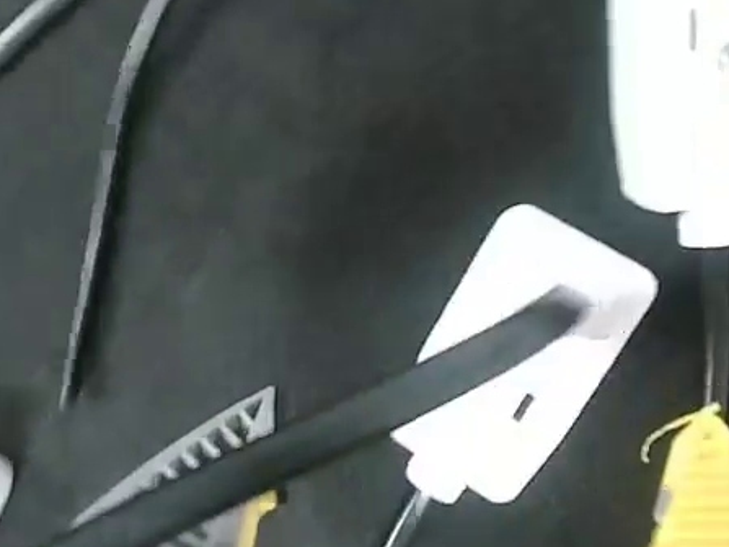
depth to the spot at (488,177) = 6.6 inches.
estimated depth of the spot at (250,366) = 7.0 inches.
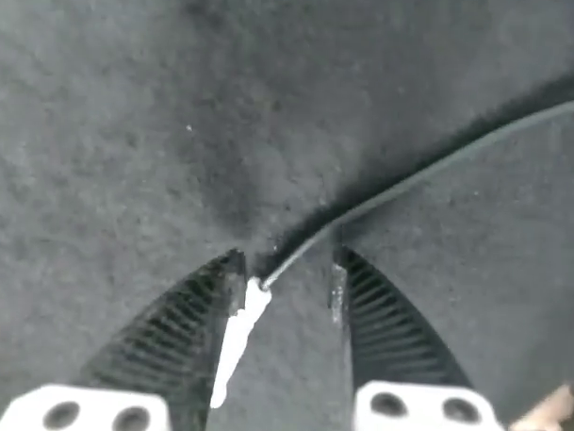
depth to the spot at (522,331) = 7.0 inches.
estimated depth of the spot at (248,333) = 6.7 inches.
